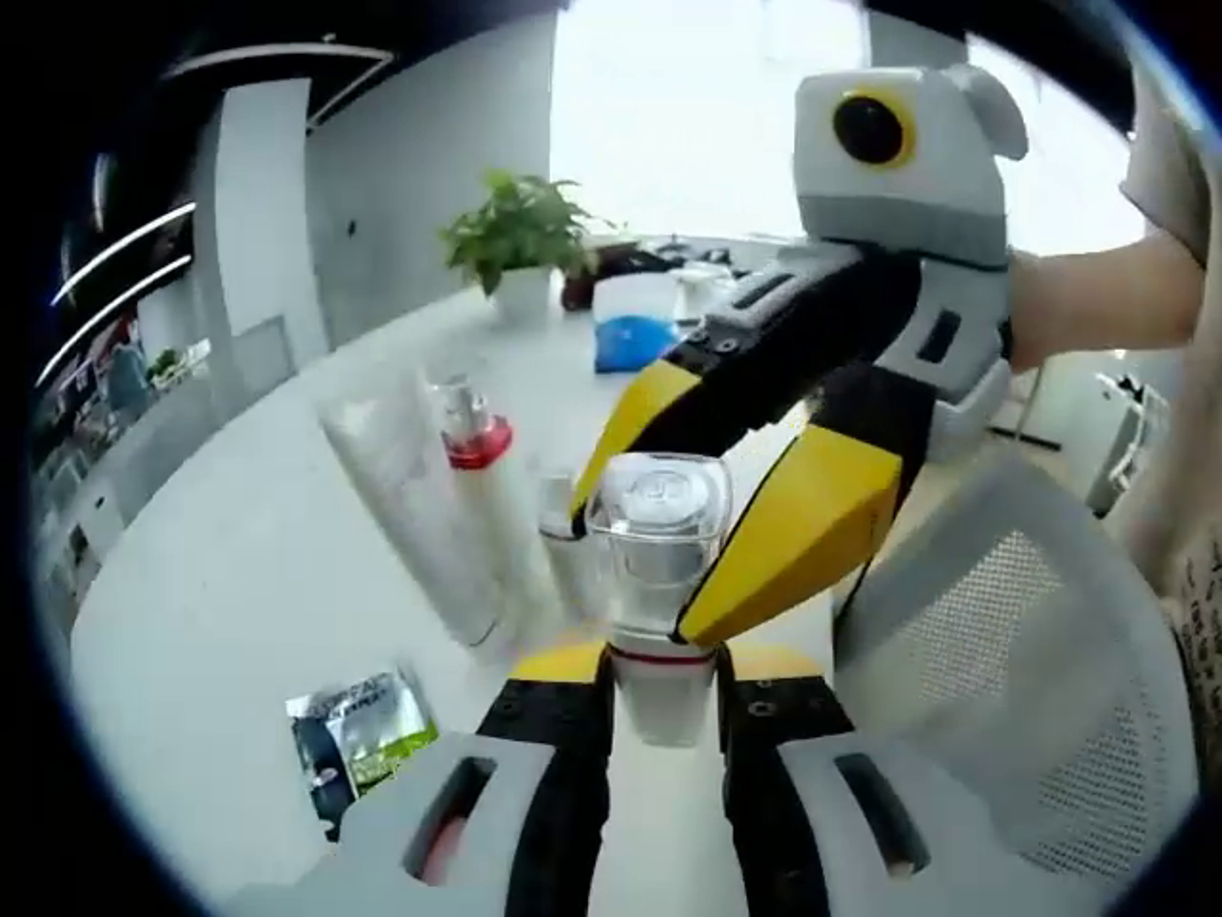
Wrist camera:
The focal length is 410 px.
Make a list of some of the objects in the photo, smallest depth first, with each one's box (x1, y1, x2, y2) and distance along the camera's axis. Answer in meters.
small white bottle: [437, 374, 561, 650]; 0.199 m
green potted plant: [441, 170, 594, 325]; 0.722 m

